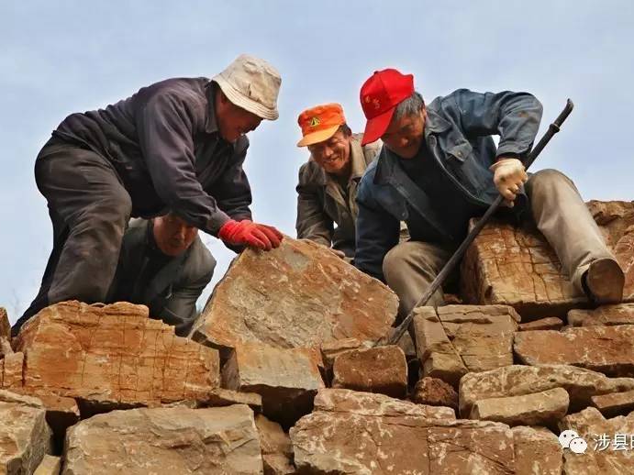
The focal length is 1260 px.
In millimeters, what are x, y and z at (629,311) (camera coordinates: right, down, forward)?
(1549, 366, 6219)

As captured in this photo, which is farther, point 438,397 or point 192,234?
point 192,234

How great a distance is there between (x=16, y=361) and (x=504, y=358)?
225 centimetres

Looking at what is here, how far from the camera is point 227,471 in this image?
5135 millimetres

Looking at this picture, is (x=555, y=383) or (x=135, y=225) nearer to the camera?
(x=555, y=383)

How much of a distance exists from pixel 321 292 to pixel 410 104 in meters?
1.24

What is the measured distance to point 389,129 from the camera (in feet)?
22.3

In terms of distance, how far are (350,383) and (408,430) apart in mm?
466

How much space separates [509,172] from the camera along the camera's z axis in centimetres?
650

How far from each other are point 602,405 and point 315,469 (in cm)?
138

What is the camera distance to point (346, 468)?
17.2 feet

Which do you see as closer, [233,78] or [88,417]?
[88,417]

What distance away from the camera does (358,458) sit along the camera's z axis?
5288 mm

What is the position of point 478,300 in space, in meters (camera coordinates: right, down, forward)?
(0.85, 0.33, 6.64)

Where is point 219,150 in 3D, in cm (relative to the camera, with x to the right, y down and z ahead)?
(-54, -48, 699)

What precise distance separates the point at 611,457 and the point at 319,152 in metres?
3.46

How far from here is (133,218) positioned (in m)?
7.09

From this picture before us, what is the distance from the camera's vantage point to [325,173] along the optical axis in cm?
855

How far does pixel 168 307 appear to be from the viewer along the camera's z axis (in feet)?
23.4

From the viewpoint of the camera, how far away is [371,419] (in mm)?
5452

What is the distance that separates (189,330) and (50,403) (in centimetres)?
147
